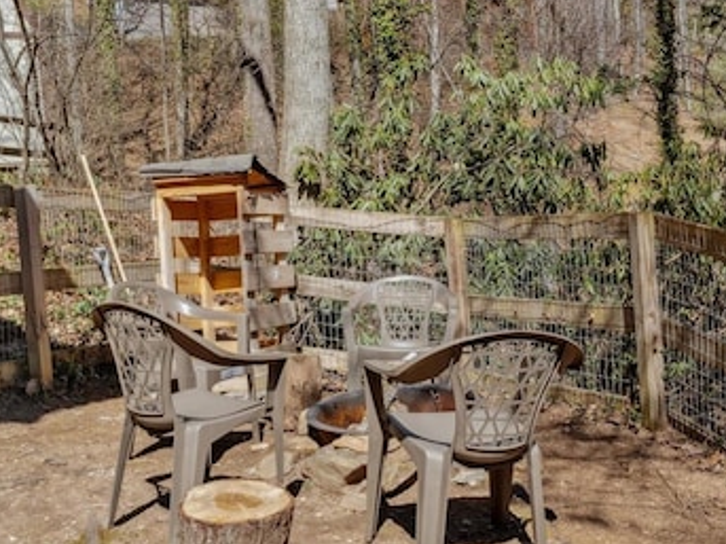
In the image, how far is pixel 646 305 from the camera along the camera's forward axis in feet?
16.2

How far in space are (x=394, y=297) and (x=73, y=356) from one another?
2.75m

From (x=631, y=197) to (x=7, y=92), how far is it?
10518 millimetres

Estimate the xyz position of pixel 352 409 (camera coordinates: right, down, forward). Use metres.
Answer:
(-0.05, 0.73, 4.79)

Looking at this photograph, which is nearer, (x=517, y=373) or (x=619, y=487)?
(x=517, y=373)

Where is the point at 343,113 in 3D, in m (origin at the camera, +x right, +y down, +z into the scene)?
(-0.16, -1.33, 7.30)

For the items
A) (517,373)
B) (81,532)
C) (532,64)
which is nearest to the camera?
(517,373)

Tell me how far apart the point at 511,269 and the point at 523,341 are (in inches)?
102

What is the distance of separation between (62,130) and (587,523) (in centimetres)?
903

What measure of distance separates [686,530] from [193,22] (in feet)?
55.0

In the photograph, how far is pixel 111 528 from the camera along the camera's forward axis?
12.8ft

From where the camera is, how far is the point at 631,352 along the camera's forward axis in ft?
17.5

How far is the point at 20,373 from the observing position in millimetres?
6083

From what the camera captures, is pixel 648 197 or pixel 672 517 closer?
pixel 672 517

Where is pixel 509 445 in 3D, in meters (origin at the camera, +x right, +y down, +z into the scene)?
(0.54, 0.63, 3.29)

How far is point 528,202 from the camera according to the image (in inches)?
253

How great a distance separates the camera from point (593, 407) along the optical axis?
215 inches

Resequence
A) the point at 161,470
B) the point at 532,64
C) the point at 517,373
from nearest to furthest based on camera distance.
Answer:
the point at 517,373
the point at 161,470
the point at 532,64

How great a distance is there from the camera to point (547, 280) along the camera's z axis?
565 cm

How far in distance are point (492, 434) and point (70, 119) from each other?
9198mm

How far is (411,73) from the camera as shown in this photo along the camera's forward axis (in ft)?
25.5

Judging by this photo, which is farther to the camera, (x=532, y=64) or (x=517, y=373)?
(x=532, y=64)

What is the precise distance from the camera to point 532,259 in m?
5.69
